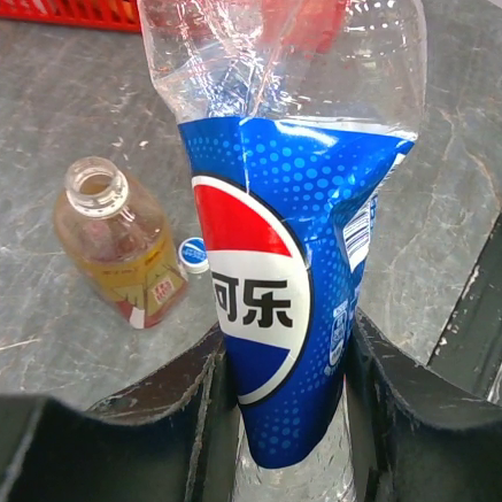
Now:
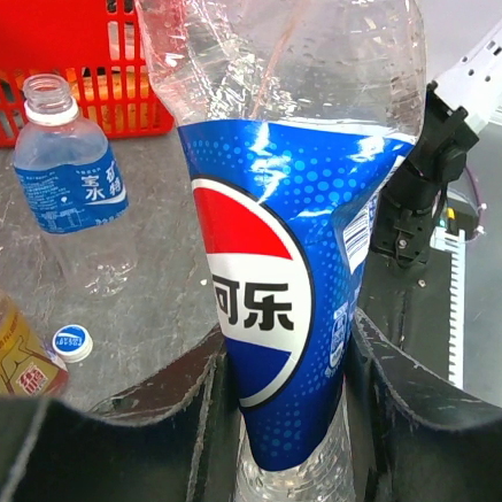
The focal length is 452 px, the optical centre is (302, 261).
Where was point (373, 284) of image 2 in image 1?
[496, 273]
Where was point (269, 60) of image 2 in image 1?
moved
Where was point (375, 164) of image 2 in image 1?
moved
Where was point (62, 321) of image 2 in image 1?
[189, 230]
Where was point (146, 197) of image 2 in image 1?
hidden
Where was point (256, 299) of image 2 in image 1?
moved
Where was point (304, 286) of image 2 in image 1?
moved
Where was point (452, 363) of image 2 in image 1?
out of view
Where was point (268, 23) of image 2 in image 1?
moved
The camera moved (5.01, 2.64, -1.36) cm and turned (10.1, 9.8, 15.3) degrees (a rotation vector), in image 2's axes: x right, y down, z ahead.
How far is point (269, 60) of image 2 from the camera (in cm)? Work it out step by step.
Match in image 1: it moved, so can't triangulate
Depth ~ 9.6 cm
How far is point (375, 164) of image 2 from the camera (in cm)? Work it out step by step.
Match in image 1: it moved, so can't triangulate
Depth ~ 9.8 cm
